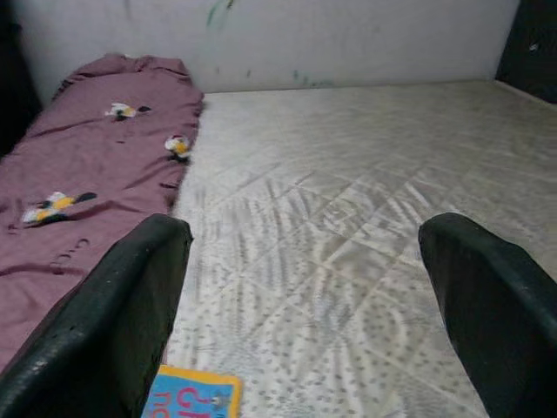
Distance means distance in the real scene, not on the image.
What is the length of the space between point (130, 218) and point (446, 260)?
0.667 m

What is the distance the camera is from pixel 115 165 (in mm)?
853

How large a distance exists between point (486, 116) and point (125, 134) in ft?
3.660

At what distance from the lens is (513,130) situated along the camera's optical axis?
1065 millimetres

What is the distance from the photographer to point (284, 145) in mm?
984

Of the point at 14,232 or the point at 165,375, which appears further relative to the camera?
the point at 14,232

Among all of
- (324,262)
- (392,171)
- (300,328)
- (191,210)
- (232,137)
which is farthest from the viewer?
(232,137)

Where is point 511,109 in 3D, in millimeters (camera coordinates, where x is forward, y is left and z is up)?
(1205, -793, 328)

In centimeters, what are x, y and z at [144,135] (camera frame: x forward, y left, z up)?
(96.7, 36.5, 19.2)

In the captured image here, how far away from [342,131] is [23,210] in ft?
2.693

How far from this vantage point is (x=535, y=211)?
0.727 metres

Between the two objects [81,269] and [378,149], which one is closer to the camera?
[81,269]

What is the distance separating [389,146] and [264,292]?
0.602 m

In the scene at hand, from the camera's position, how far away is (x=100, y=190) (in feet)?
2.512

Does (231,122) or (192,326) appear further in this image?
(231,122)

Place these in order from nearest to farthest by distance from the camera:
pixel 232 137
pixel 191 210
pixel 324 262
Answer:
pixel 324 262, pixel 191 210, pixel 232 137

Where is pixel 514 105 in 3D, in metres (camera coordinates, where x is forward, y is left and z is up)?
(1.226, -0.819, 0.346)

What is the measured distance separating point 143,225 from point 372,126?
1083 mm

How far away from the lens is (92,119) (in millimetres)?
1040

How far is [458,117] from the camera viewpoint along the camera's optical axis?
3.752 feet

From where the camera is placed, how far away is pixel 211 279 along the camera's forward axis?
1.933 ft

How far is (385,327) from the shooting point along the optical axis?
1.659 feet

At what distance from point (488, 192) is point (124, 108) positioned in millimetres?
1036
